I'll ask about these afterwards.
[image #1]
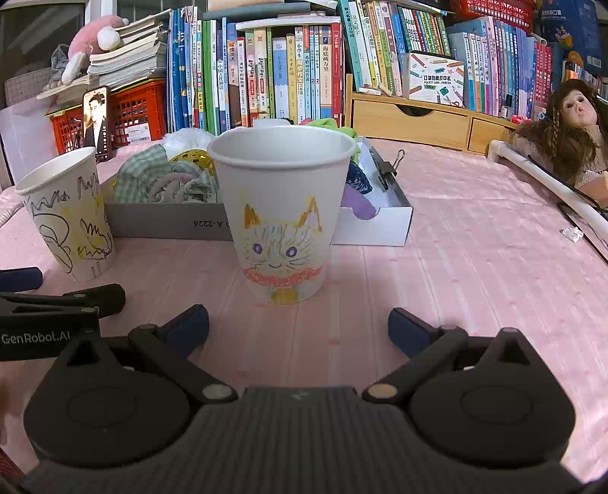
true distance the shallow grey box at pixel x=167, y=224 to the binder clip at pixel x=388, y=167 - 21.1 cm
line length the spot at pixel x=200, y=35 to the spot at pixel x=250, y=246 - 52.5 cm
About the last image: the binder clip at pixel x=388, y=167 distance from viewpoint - 26.8 cm
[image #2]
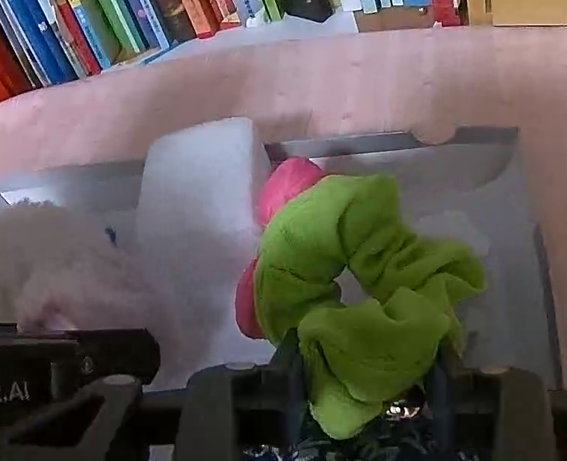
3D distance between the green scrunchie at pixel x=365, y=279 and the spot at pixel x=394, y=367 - 3.0 cm
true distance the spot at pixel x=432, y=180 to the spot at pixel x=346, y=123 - 7.6 cm
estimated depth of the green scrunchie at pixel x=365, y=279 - 14.7 cm
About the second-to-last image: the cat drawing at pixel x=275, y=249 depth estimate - 14.0 cm
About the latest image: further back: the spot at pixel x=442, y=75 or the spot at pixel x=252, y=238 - the spot at pixel x=442, y=75
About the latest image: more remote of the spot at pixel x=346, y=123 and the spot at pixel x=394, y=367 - the spot at pixel x=346, y=123
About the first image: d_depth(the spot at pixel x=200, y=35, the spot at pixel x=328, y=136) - 26.6 cm
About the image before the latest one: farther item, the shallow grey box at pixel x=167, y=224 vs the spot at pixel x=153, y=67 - the spot at pixel x=153, y=67
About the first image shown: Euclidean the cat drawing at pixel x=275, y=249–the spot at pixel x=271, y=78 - 48.9 cm
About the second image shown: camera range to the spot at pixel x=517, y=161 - 21.6 cm
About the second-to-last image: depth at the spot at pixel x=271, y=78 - 49.9 cm
